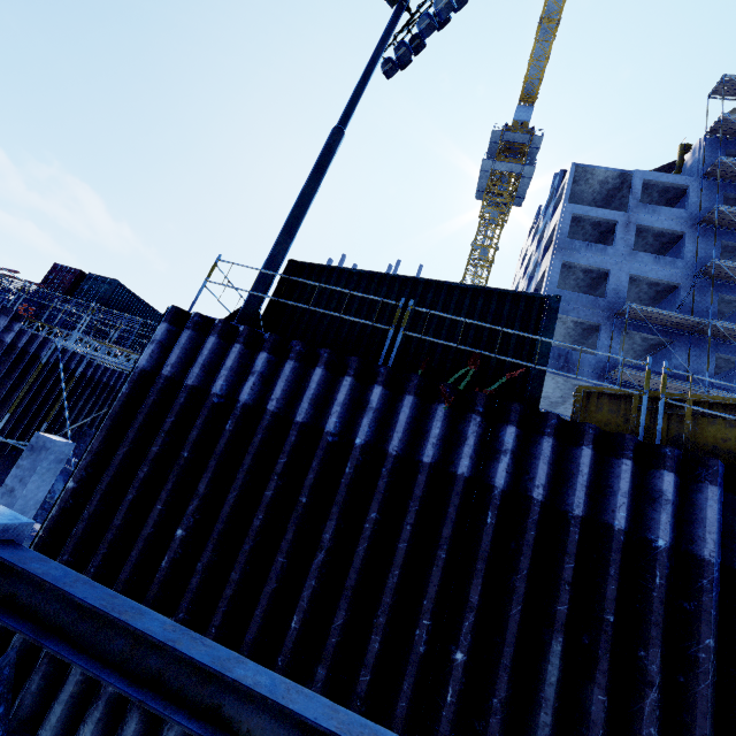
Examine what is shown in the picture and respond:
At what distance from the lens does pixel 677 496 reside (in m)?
4.80

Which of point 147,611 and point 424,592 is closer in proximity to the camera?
point 147,611

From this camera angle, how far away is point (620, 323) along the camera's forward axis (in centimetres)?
2198

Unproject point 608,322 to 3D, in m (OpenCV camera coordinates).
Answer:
(14.46, -2.73, 22.09)

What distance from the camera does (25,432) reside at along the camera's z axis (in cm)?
1650

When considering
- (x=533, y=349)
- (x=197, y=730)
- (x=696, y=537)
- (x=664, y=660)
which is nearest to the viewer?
(x=197, y=730)

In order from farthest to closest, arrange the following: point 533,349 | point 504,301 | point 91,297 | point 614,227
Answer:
point 614,227, point 91,297, point 504,301, point 533,349

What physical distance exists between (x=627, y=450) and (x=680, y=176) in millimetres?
30529

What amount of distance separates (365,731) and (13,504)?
9.92 m

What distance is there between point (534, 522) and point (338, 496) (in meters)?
2.60

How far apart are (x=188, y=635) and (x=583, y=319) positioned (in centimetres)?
2480

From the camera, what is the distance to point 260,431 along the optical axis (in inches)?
221

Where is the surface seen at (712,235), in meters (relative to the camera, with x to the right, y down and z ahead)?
(21.86, -8.43, 23.36)

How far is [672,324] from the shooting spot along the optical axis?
2100cm

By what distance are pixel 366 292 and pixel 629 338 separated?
73.9ft

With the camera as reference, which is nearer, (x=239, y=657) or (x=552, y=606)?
(x=239, y=657)

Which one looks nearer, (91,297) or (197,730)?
(197,730)

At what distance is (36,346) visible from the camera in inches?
630

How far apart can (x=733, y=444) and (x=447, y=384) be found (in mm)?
5073

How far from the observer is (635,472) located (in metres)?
4.92

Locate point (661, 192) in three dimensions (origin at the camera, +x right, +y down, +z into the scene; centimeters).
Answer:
(2108, -1258, 2641)

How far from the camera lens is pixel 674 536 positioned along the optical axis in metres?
4.64

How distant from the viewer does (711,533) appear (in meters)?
4.50
